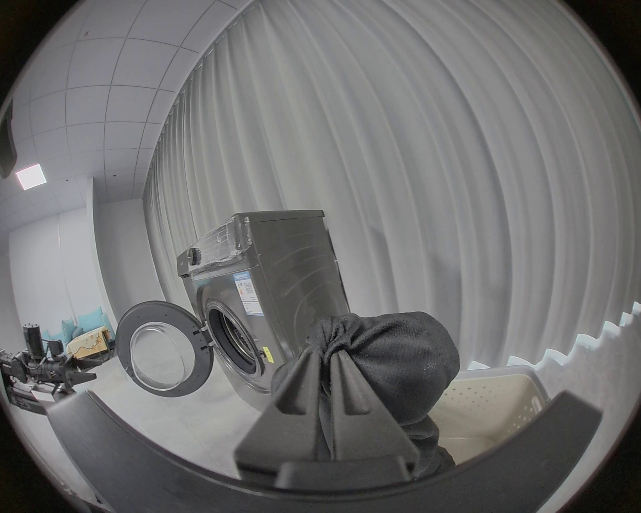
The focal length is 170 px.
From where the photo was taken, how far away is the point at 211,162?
40.23 inches

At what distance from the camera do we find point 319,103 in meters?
0.61

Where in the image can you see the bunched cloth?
(394, 351)

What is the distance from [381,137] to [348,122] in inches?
5.31

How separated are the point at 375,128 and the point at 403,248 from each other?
17.94 inches

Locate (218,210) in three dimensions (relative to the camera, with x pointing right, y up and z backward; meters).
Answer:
(-0.712, 0.319, -1.070)

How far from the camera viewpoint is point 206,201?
1.13m

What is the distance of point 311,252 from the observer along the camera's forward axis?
576 mm

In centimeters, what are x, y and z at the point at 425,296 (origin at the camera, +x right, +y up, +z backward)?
(41.6, -16.0, -61.2)

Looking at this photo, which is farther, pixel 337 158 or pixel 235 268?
pixel 337 158

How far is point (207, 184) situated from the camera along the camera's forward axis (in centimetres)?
109.3

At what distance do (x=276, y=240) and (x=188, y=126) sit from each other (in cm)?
180.1

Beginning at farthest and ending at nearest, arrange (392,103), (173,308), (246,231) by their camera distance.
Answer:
(173,308) → (392,103) → (246,231)

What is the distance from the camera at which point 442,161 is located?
16.68 inches

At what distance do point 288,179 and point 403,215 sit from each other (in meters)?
0.55

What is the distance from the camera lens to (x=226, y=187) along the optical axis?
103.9 centimetres

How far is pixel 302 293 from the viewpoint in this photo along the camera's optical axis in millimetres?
499

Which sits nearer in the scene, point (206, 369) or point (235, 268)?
point (235, 268)
